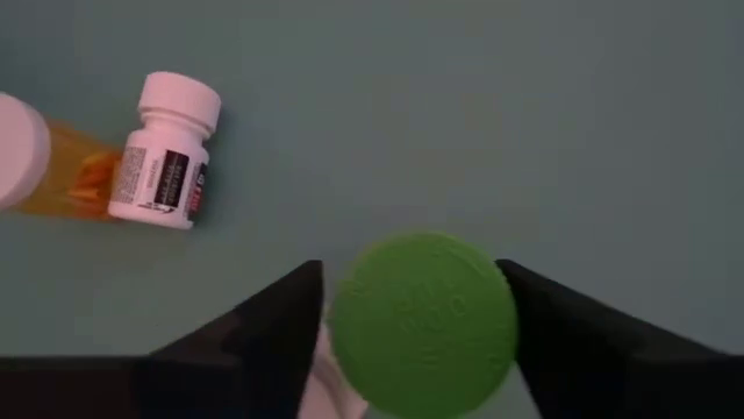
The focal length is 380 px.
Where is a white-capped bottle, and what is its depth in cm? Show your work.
Position in the image: (158, 187)
Endpoints: (149, 223), (190, 78)
Size in the image = √((190 - 149)² + (223 - 78)²) = 151 px
Real size ≈ 7.1 cm
Depth = focal length · real size / size in the image = 380 · 7.1 / 151 = 17.9 cm
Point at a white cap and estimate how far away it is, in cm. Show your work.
Position in the image: (24, 132)
Endpoints: (25, 104), (25, 198)
Size in the image = 198 - 104 = 94 px
Real size ≈ 3.5 cm
Depth = focal length · real size / size in the image = 380 · 3.5 / 94 = 14.1 cm
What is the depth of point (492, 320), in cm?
8.1
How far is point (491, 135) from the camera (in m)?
0.198
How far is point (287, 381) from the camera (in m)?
0.078
